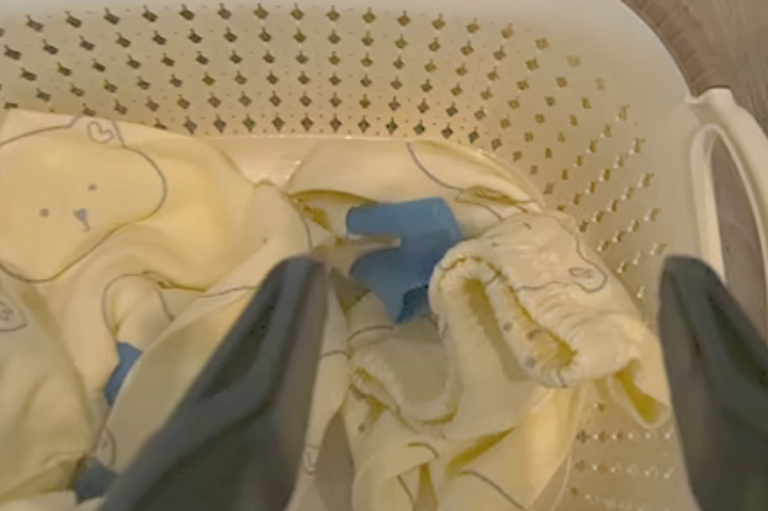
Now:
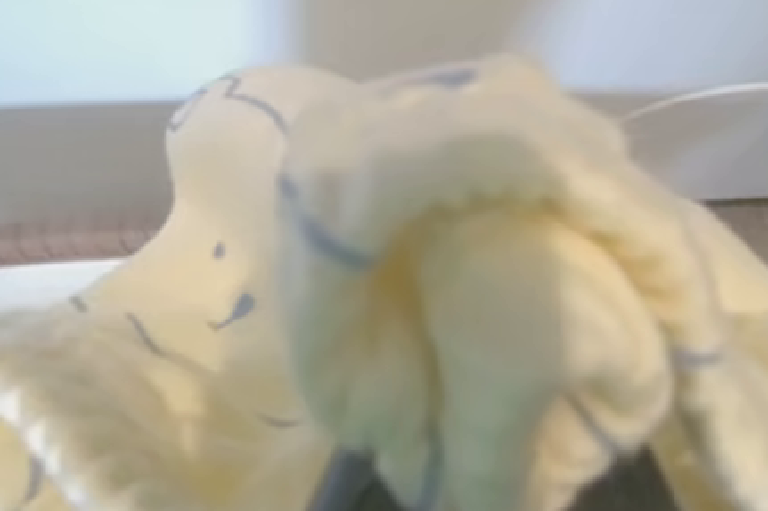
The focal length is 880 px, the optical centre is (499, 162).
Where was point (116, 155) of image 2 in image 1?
out of view
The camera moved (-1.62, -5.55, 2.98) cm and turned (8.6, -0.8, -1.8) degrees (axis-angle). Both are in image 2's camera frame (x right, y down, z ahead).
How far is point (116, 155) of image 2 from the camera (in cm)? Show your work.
Match in image 1: out of view, so can't triangulate
Estimated depth ≈ 28.0 cm
